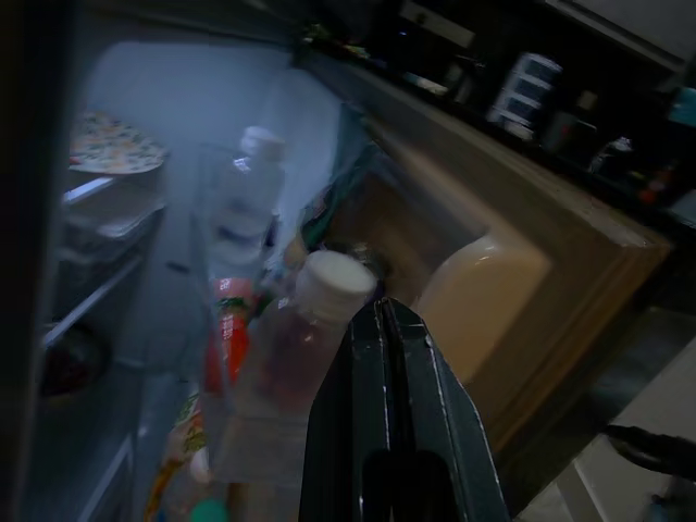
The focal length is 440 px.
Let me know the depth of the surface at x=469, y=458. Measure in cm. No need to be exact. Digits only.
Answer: 7
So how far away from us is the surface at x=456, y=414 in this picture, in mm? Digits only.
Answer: 71
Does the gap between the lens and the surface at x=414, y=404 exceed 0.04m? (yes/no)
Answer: yes
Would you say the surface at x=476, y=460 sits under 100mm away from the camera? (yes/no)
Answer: yes
